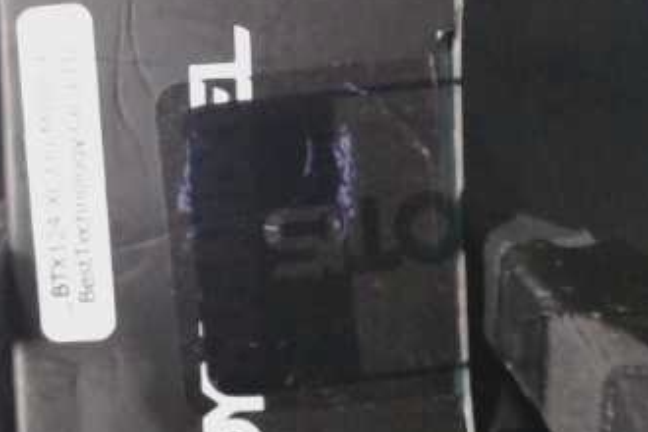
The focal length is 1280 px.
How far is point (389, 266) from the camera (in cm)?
12.7
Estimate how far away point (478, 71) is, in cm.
19.1
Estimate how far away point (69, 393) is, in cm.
13.1
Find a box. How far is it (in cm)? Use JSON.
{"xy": [234, 181], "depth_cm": 12.8}
